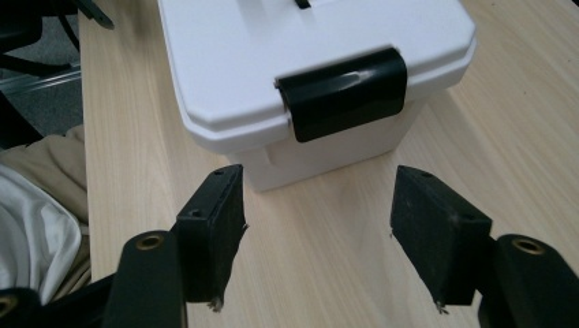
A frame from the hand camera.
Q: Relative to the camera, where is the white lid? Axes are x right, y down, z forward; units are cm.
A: (-2.6, -7.0, 17.1)
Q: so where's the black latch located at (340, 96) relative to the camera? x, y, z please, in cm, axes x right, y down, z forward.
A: (2.8, -3.6, 15.9)
